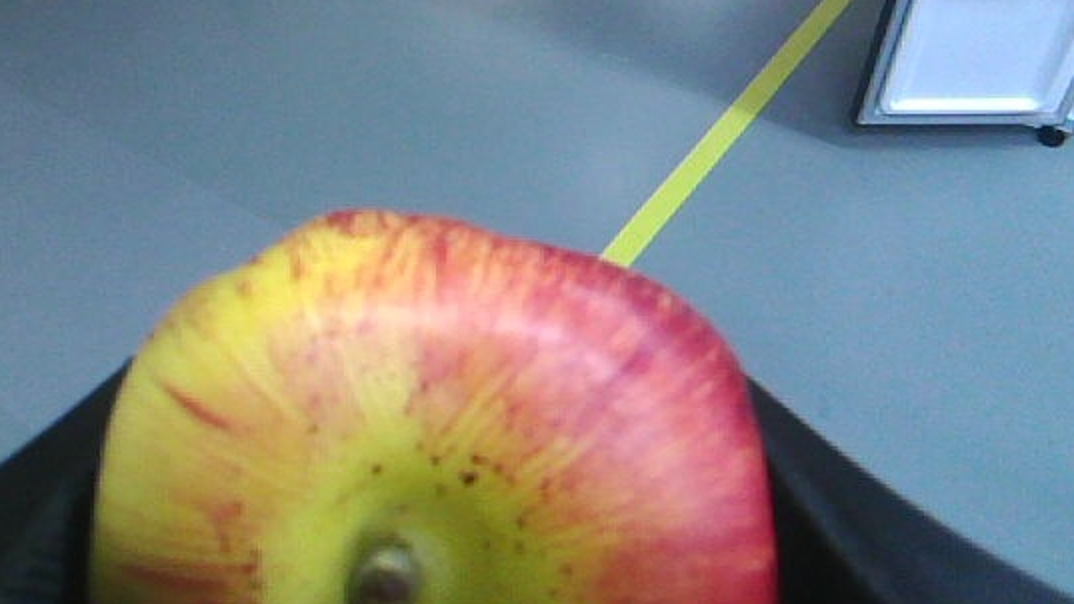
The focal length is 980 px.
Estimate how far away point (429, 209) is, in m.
1.802
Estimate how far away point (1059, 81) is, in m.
1.801
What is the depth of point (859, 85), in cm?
187.5
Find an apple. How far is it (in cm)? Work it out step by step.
Location: (427, 455)
Edges: (105, 453), (763, 453)
Apparent size = 763 - 105 = 658 px
Real size ≈ 5.8 cm
Distance from the camera = focal length × real size / apparent size = 980 × 5.8 / 658 = 8.6 cm
